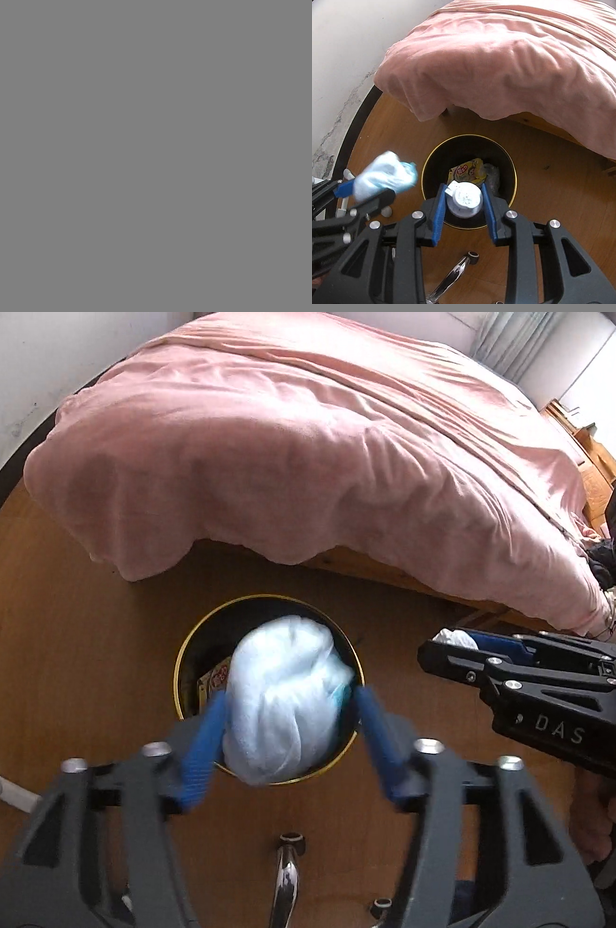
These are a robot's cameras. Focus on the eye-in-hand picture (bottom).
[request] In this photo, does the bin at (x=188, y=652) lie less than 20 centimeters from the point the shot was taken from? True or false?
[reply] False.
